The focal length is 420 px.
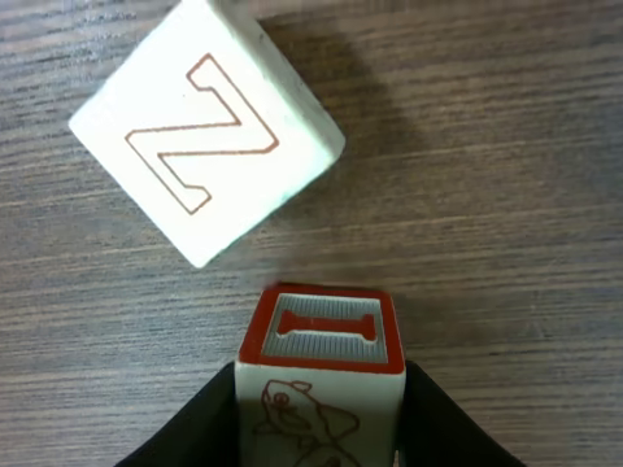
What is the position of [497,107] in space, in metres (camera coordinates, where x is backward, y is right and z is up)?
(-0.083, 0.037, 0.025)

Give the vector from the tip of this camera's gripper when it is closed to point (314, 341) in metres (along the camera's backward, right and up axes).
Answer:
(0.014, -0.001, 0.013)

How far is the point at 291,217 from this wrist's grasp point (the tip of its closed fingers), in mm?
38

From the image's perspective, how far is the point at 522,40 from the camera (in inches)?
3.09

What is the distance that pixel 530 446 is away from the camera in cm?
10.8

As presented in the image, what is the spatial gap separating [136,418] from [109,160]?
88 mm

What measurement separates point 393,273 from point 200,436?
54 millimetres

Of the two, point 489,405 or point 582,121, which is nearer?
point 582,121

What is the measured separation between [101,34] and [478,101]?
0.08 metres

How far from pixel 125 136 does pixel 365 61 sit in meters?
0.05

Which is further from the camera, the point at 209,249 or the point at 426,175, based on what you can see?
the point at 426,175

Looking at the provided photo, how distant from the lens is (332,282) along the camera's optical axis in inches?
3.93

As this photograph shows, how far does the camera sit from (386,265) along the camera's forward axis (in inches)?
3.81

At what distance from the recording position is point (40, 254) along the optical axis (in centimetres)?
10.8

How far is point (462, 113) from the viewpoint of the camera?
0.08 m

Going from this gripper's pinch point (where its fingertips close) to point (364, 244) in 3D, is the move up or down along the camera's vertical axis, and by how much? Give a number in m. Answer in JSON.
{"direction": "up", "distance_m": 0.031}

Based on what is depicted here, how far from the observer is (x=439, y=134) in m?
0.09

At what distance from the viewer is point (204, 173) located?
64 millimetres

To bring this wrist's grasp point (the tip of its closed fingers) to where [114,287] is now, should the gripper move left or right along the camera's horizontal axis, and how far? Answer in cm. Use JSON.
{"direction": "left", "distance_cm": 5.2}

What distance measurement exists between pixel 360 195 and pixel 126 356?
0.08 meters

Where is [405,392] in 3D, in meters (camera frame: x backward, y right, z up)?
(-0.080, 0.018, -0.030)

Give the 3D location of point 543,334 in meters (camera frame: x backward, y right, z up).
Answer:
(-0.097, 0.055, -0.024)

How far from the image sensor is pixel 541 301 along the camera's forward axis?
0.311 ft

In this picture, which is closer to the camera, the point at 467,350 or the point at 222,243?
the point at 222,243

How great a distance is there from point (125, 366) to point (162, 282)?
0.03 m
